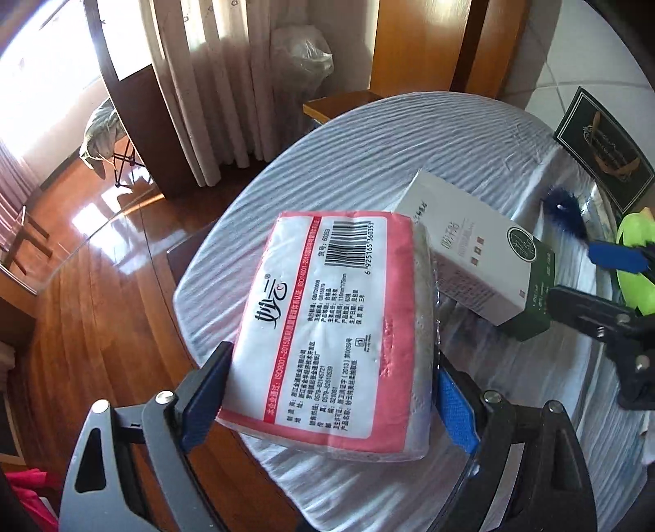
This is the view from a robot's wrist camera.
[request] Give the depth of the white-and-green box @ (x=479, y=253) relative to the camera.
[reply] Roughly 118 millimeters from the viewpoint.
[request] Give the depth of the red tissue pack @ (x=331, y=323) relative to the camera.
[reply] Roughly 89 millimeters from the viewpoint.
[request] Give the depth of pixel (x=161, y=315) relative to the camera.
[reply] Roughly 821 millimeters from the viewpoint.
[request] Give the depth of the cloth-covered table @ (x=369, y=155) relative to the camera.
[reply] Roughly 224 millimeters from the viewpoint.
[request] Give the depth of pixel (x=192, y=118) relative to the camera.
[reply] Roughly 757 millimeters from the viewpoint.
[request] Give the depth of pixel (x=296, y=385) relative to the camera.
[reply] Roughly 80 millimeters from the viewpoint.
